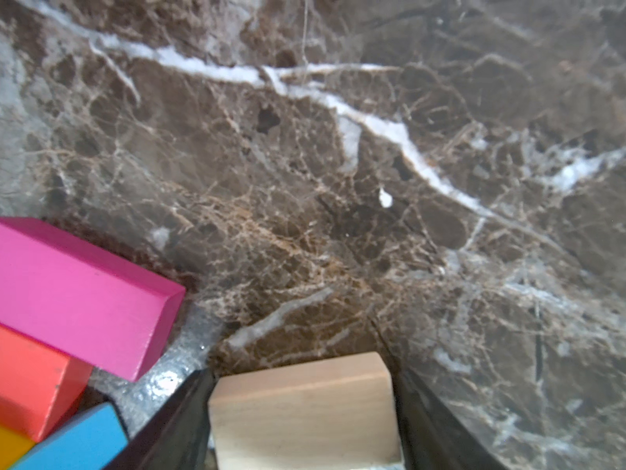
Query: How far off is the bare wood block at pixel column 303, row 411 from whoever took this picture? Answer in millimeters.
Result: I'd estimate 83 mm.
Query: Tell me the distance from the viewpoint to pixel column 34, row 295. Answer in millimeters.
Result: Roughly 78 mm.
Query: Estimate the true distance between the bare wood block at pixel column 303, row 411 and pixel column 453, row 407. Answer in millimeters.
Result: About 59 mm.
